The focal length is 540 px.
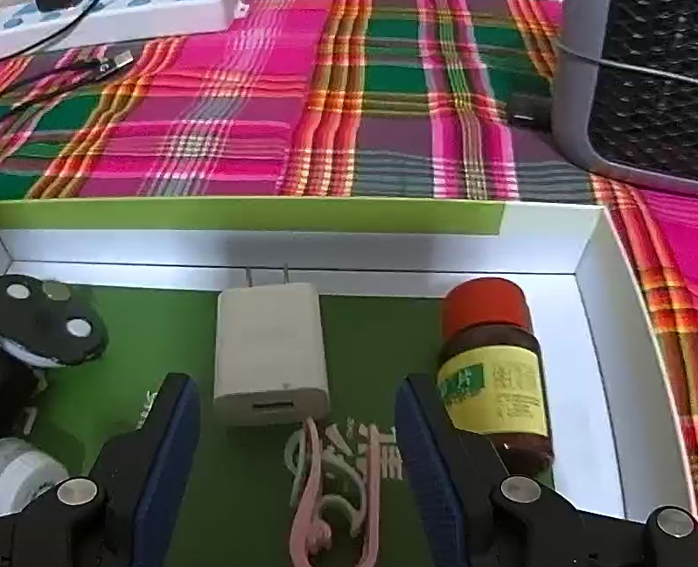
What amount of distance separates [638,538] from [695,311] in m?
0.145

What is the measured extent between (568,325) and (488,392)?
0.066 metres

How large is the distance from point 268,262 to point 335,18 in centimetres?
24.7

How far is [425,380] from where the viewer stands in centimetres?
11.3

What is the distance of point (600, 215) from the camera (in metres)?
0.171

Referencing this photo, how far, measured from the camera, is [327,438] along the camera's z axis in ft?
0.508

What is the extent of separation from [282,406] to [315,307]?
0.105 ft

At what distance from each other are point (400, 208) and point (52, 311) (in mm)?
122

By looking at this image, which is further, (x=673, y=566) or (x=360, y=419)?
(x=360, y=419)

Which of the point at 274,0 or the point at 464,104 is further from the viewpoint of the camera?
the point at 274,0

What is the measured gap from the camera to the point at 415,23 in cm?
35.3

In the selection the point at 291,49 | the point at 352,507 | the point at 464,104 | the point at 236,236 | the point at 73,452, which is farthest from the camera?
the point at 291,49

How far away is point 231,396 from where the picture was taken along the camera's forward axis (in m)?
0.144

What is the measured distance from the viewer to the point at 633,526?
2.94 inches

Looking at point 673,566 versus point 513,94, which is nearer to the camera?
point 673,566

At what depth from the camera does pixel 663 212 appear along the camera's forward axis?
0.219 metres

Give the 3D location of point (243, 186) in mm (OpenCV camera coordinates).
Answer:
(-46, -43, 231)

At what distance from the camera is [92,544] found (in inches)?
2.62

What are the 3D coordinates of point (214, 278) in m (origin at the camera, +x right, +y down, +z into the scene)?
(-0.049, -0.002, 0.194)

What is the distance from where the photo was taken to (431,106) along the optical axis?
0.275 metres

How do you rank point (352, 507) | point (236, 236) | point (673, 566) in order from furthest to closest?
point (236, 236)
point (352, 507)
point (673, 566)

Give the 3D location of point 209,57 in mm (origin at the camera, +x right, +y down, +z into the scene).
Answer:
(-89, -148, 321)

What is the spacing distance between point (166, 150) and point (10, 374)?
142 mm
